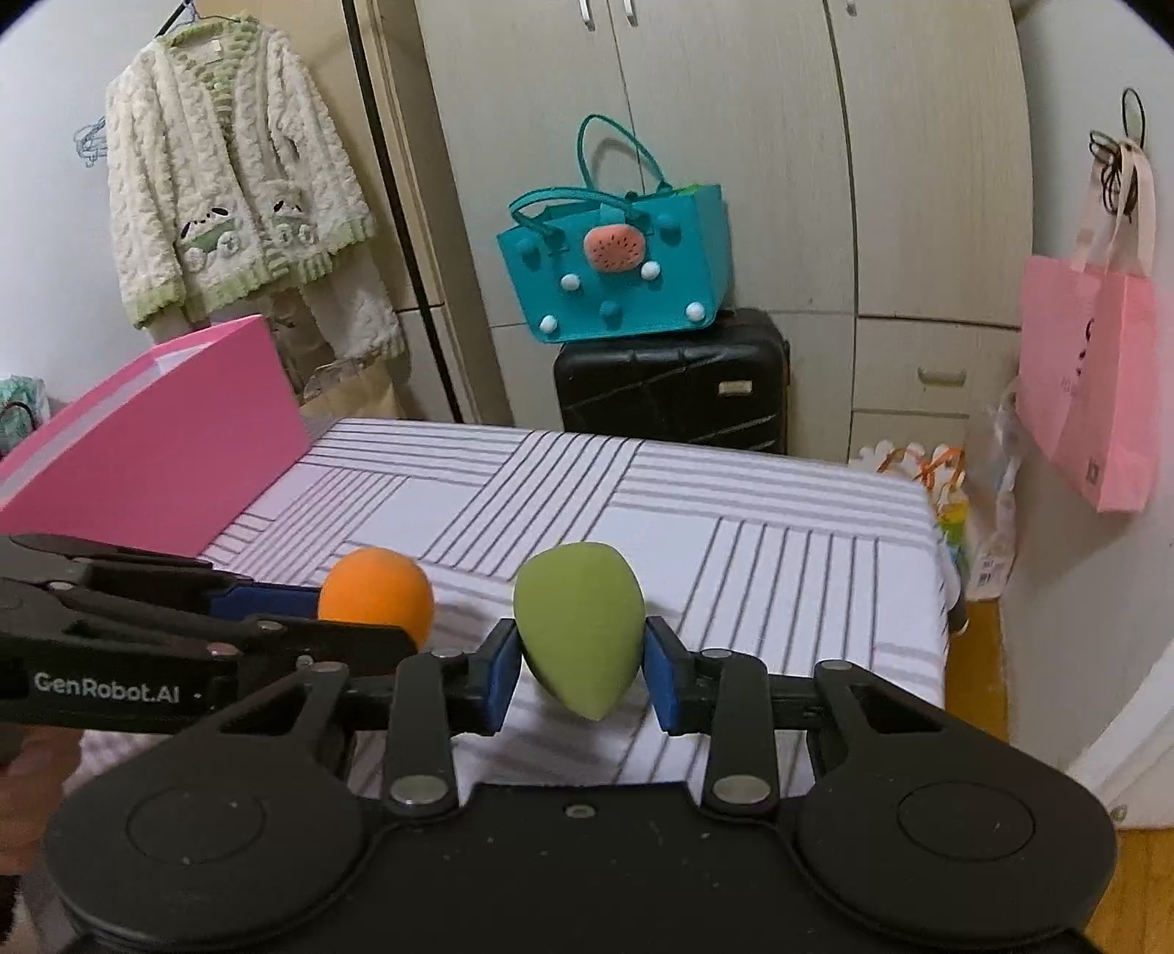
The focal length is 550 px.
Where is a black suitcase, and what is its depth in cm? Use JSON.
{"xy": [672, 382], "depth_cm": 74.5}
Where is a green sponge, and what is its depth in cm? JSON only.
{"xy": [580, 635], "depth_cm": 14.3}
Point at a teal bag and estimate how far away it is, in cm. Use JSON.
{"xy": [617, 272], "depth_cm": 70.8}
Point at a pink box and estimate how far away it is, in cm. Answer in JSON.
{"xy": [155, 456], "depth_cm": 24.2}
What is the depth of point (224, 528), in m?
0.295
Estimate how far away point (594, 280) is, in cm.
72.4
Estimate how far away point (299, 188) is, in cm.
85.8
